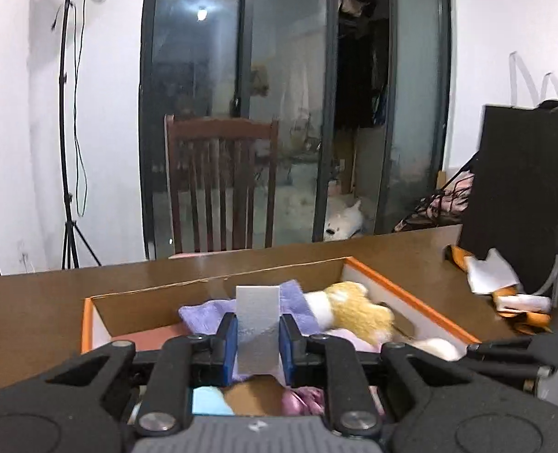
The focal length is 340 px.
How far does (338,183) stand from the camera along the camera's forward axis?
2.789 metres

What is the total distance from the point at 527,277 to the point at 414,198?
2.347 m

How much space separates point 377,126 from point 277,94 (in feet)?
2.888

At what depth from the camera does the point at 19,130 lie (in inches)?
48.05

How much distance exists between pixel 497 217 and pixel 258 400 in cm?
57.4

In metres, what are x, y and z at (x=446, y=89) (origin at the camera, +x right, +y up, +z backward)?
(1.409, 1.145, -2.473)

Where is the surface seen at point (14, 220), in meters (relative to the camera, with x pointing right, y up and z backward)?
(-1.131, 0.035, -1.161)

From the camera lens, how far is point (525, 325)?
1.341 feet

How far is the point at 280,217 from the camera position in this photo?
236.3cm

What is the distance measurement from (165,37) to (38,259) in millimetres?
1383

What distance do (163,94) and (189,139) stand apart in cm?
82.9

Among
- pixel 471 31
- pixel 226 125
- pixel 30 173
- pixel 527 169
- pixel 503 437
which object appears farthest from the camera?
pixel 471 31

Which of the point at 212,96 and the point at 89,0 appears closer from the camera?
the point at 89,0

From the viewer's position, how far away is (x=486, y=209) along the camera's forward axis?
61.8 cm

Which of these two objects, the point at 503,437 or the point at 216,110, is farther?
the point at 216,110

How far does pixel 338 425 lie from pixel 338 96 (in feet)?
8.483

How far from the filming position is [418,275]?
57.1 centimetres

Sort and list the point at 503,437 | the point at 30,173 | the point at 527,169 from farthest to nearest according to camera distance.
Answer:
the point at 30,173 → the point at 527,169 → the point at 503,437

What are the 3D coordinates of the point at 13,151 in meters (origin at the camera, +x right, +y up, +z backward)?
(-1.162, 0.344, -1.159)

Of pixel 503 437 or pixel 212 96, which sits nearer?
pixel 503 437

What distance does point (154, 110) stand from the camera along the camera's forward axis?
176.0cm

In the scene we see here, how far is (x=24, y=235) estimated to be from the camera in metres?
1.284

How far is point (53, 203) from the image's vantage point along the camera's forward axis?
60.54 inches
